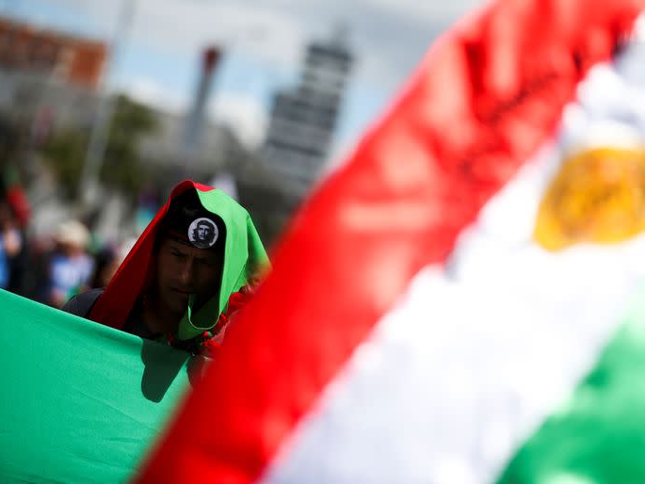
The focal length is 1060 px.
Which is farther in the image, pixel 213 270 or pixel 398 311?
pixel 213 270

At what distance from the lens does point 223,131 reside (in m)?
76.5

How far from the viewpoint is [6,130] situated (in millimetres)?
57225

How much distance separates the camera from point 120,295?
310 cm

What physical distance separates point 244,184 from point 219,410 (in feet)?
233

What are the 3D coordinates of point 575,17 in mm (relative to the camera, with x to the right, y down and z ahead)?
(225, -200, 940)

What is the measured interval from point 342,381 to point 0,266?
9771 mm

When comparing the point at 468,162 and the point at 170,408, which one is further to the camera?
the point at 170,408

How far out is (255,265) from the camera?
305cm

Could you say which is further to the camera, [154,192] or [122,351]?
[154,192]

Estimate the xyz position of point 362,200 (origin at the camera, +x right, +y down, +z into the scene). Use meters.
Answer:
(0.03, -0.04, 0.90)

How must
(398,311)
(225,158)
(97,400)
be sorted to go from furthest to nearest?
1. (225,158)
2. (97,400)
3. (398,311)

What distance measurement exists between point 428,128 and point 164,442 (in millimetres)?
358

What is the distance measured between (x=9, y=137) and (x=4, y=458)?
186ft

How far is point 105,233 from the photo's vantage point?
5137 cm

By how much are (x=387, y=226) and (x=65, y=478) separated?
6.93 feet

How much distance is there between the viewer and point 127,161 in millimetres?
61097

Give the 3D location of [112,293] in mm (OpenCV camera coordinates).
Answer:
(-618, 151, 3121)

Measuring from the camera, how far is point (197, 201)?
2.99 meters

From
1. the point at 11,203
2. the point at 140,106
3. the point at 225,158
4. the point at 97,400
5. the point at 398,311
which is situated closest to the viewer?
the point at 398,311

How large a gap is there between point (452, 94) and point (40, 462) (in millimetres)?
2146

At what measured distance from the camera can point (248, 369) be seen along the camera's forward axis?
0.90 m

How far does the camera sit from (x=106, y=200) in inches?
2434
